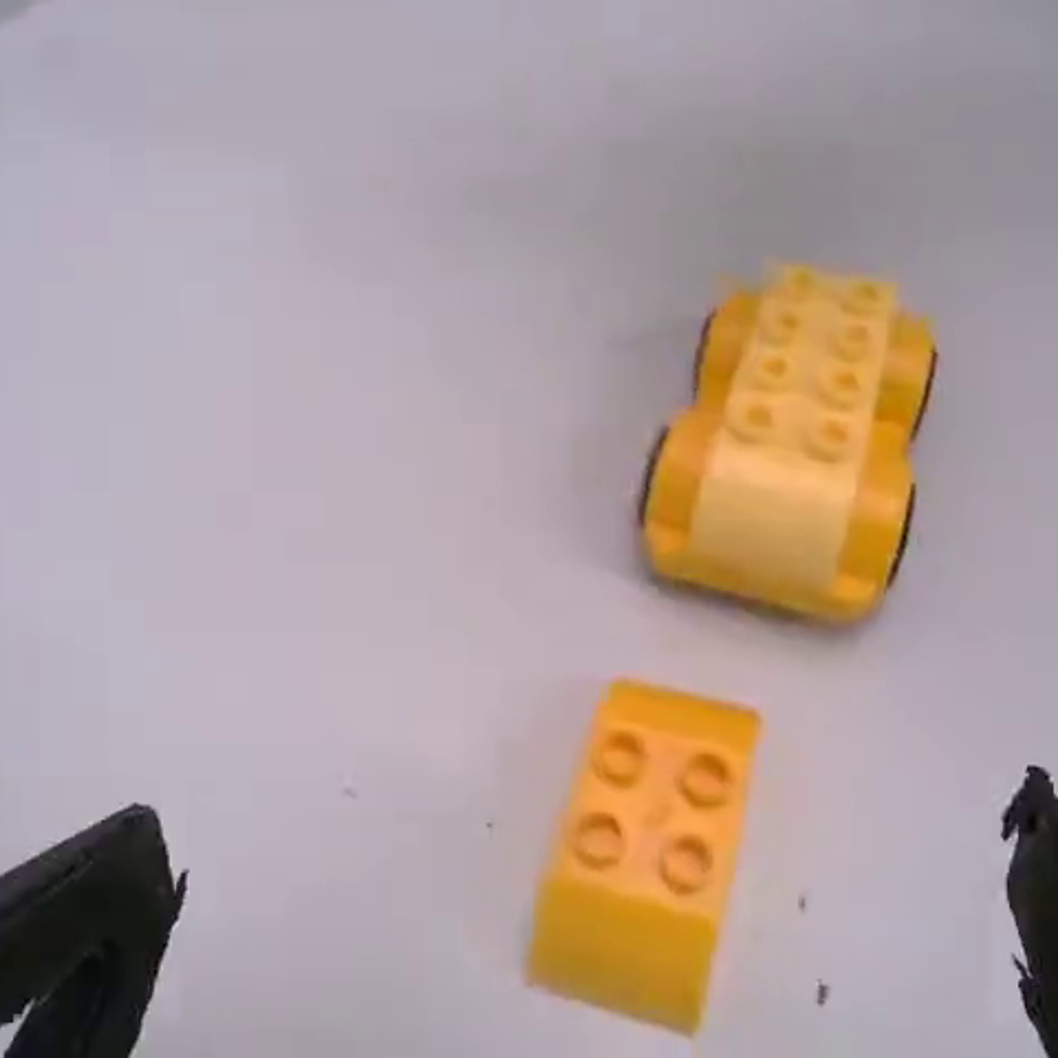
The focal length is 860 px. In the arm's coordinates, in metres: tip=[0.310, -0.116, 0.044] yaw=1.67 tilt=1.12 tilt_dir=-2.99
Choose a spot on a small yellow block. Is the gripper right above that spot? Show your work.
Small yellow block: at (646, 849)
Spot straight below the gripper: (632, 974)
Gap right in the image: about 0.004 m
Gap up in the image: about 0.019 m
Image right, in the arm's axes = (cos(yaw), sin(yaw)) = (cos(1.67), sin(1.67)) = (-0.099, 0.995)
Image up, in the arm's axes = (-sin(yaw), cos(yaw)) = (-0.995, -0.099)
Move = gap right * image right + gap up * image up = 0.004 * (-0.099, 0.995) + 0.019 * (-0.995, -0.099) = (-0.019, 0.002) m
Goal = tip + move = (0.310, -0.116) + (-0.019, 0.002) = (0.291, -0.114) m
Distance to move = sqrt((-0.019)^2 + 0.002^2) = 0.019 m
Lined up (within 0.02 m)? 0.019 < 0.02, so yes
